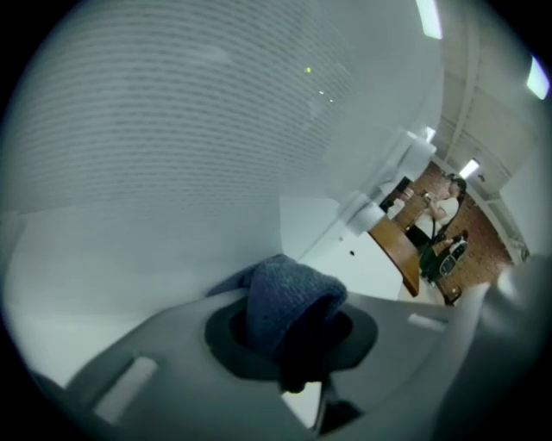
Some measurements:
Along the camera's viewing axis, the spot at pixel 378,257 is 11.8 in out.
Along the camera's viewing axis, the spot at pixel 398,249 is 18.7 in out.
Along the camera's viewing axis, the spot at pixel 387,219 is 29.7 in out.
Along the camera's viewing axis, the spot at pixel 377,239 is 17.3 in out.
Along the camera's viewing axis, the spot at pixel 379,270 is 10.2 in out.
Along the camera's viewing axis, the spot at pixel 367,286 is 7.9 in out.
